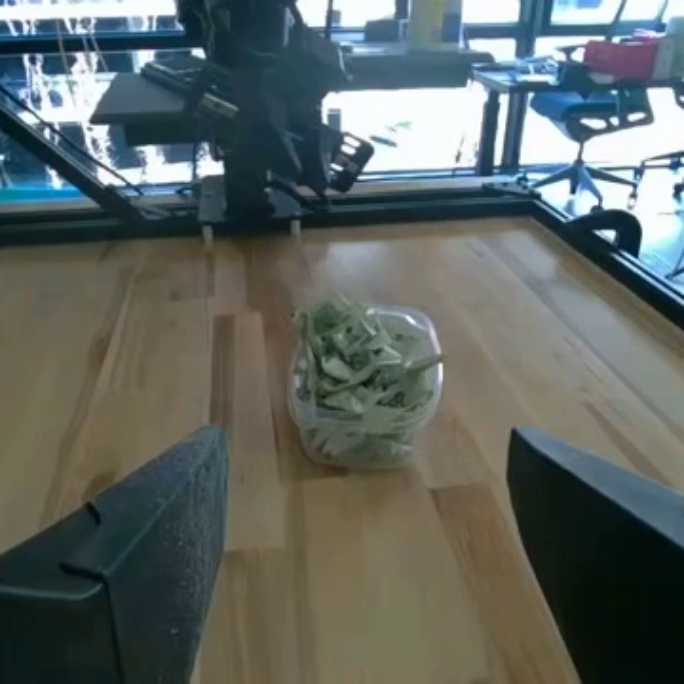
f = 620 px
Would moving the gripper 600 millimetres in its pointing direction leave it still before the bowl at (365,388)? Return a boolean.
False
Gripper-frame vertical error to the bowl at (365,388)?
110 millimetres down
